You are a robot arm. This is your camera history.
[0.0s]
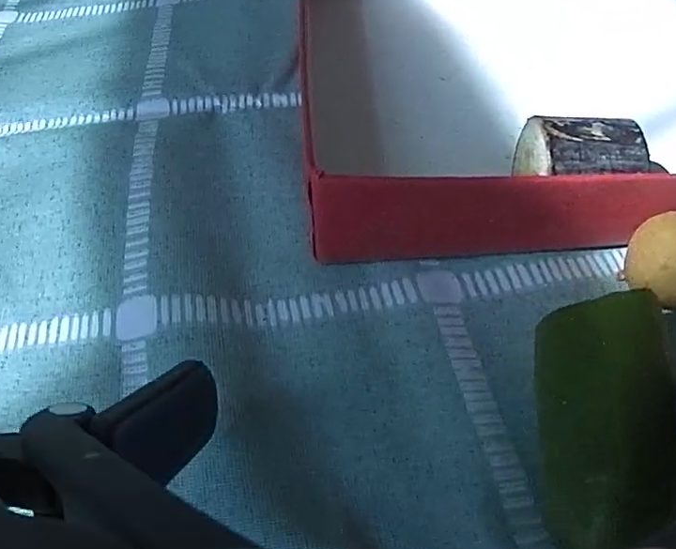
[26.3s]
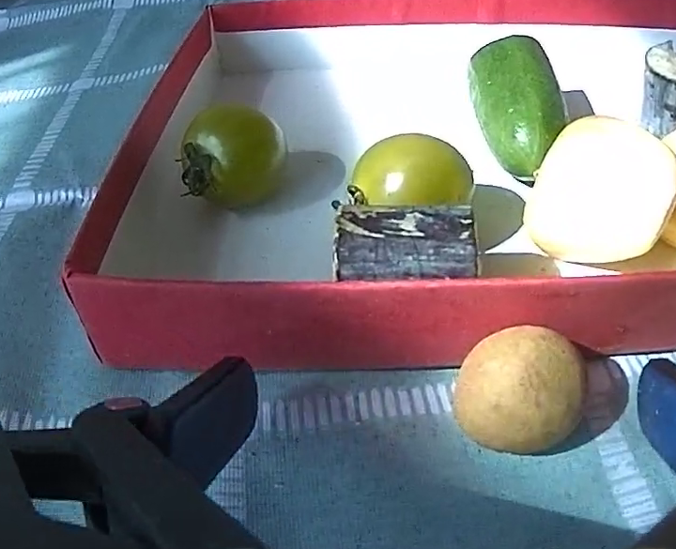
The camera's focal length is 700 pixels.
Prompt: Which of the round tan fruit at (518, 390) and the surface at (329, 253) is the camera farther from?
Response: The surface at (329, 253).

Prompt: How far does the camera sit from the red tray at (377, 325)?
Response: ~0.161 m.

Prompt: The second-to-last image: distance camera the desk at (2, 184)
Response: ~0.232 m.

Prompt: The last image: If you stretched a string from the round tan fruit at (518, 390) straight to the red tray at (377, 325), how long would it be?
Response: ~0.036 m.

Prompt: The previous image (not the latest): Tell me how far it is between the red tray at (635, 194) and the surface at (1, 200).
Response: ~0.209 m.

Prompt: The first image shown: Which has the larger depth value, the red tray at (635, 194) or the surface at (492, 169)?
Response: The surface at (492, 169).

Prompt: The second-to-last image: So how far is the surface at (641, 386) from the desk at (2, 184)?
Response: ~0.216 m.

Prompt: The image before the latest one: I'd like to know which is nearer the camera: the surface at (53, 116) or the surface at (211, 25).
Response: The surface at (53, 116).

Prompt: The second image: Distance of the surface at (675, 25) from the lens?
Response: ~0.292 m.

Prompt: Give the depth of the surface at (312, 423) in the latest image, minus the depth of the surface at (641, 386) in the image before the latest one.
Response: 0.028 m.

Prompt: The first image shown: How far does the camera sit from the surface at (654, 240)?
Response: ~0.185 m.

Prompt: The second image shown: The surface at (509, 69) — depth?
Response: ~0.231 m.

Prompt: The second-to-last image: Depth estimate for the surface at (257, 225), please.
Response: ~0.222 m.

